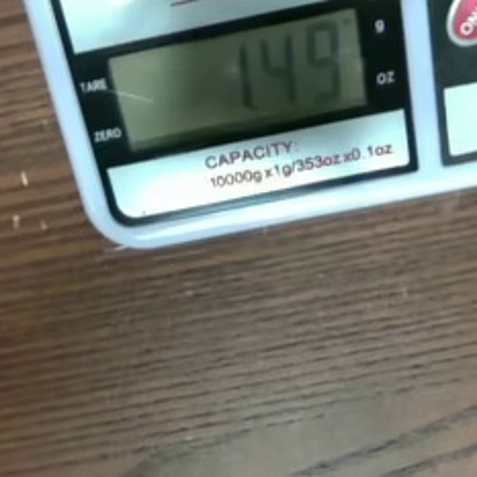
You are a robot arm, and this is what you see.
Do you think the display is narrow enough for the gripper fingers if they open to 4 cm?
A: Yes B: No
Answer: A
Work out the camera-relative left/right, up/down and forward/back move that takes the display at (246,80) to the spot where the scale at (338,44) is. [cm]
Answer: 1.9 cm right, 0.7 cm up, 0.3 cm back.
